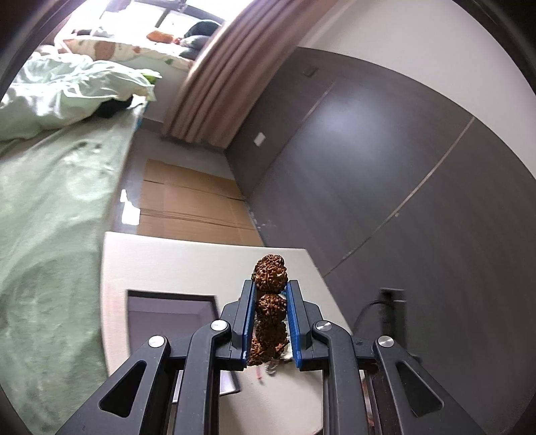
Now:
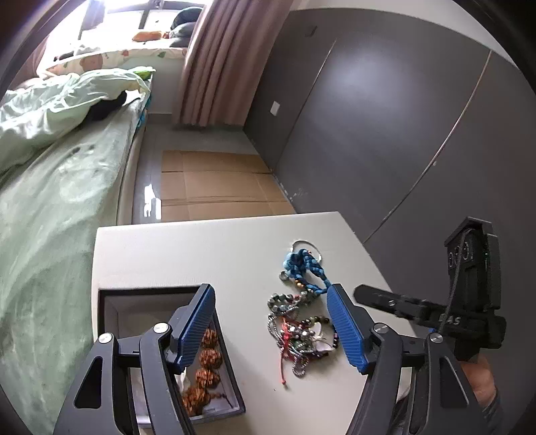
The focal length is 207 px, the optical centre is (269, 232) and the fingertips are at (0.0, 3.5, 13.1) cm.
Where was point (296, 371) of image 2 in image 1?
[268, 371]
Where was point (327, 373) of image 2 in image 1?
[292, 375]
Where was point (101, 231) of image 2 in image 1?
[110, 236]
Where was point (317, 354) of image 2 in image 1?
[285, 359]
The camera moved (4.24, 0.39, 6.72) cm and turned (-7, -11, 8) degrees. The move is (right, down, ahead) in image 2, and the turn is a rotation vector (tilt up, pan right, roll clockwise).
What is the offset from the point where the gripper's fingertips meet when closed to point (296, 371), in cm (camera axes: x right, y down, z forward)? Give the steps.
Match in image 1: (268, 371)
Lens distortion: too large to triangulate
Depth by eye ≈ 19.3 cm
Right of the camera ≈ 3.0 cm
Down from the camera ≈ 15.7 cm
From the fingertips = (right, down, depth) - fingertips = (3.0, 15.7, 19.3) - (0.0, 3.5, 13.1) = (3.0, 12.2, 6.2) cm
Between the fingers? no
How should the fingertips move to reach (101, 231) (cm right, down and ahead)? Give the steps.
Match in image 1: (110, 236)
Lens distortion: too large to triangulate
Depth by eye ≈ 21.1 cm
Right of the camera ≈ -22.8 cm
Down from the camera ≈ -0.1 cm
From the fingertips = (right, down, depth) - fingertips = (-22.8, -0.1, 21.1) - (0.0, 3.5, 13.1) = (-22.8, -3.6, 8.0) cm
Between the fingers? no
